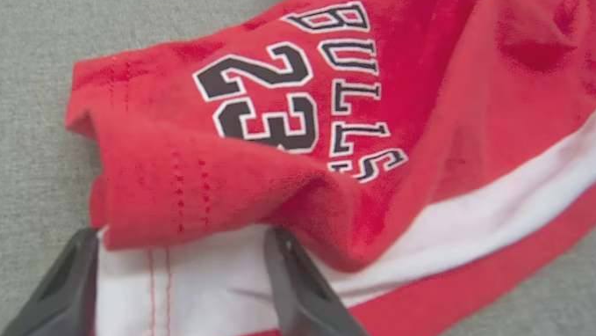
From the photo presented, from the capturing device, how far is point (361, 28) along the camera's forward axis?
0.488ft

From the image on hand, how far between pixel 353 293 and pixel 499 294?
0.050m

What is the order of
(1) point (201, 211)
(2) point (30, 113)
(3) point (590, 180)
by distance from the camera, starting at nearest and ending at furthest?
(1) point (201, 211) → (2) point (30, 113) → (3) point (590, 180)

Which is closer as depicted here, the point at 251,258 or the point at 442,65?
the point at 251,258

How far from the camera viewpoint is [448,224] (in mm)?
140

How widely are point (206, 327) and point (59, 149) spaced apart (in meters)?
0.075

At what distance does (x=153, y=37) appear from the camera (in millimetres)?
178

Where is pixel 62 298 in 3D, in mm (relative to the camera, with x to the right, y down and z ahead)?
(-44, 25, 73)

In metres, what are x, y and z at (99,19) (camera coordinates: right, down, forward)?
(-0.085, -0.065, 0.180)

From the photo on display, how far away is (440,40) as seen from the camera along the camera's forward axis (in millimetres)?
177

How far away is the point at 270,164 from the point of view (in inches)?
3.71

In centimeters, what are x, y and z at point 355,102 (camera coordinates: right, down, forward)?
(1.7, -2.0, 14.3)

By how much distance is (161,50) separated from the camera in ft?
0.473

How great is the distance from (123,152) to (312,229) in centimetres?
5.1

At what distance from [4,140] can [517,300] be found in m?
0.164

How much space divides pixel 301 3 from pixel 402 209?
85 mm

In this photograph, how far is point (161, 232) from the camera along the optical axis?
86mm

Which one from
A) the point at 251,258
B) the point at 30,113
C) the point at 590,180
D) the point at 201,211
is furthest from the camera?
the point at 590,180

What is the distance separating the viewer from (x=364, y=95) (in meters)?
0.146

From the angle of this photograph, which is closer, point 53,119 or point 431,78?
point 53,119

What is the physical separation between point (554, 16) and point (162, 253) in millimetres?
207

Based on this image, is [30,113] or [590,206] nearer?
[30,113]

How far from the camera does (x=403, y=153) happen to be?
0.148 meters
